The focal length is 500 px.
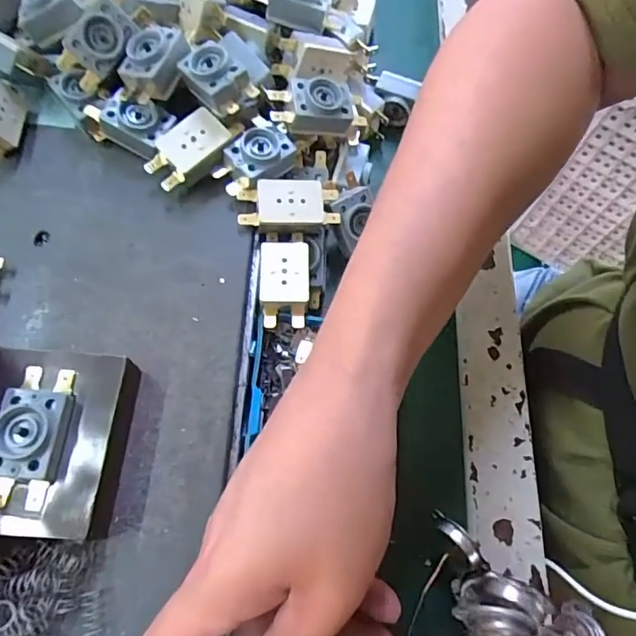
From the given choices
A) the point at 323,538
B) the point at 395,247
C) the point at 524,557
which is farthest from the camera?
the point at 524,557

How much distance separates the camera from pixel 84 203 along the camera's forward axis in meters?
0.300

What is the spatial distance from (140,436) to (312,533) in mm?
127

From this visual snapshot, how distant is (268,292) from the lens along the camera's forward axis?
27.5 centimetres

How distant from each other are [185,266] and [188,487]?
12.0 centimetres

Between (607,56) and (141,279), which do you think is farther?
(141,279)

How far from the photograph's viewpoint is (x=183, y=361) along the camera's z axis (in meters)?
0.267

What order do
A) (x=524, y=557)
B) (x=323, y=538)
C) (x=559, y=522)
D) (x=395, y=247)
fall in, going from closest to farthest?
(x=323, y=538) < (x=395, y=247) < (x=524, y=557) < (x=559, y=522)

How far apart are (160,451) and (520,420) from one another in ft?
0.661

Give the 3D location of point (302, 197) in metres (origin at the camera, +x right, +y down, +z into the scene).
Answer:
(-0.009, -0.071, 0.294)

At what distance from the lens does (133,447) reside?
9.83 inches

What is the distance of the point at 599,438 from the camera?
287 mm

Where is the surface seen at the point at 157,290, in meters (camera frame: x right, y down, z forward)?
(-0.089, -0.015, 0.280)

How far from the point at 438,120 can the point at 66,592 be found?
257 mm

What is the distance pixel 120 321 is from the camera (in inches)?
10.76

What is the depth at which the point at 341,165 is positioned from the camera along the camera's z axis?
13.10 inches

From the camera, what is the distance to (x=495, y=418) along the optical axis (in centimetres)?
29.4

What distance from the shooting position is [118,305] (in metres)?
0.276

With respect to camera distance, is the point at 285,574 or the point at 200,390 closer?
the point at 285,574

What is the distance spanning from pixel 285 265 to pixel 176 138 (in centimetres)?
9.8

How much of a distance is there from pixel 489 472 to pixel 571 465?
0.051 meters

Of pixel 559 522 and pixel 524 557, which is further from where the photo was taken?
pixel 559 522

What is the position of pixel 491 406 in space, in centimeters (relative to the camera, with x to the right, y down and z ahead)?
(10.2, 5.2, 29.6)
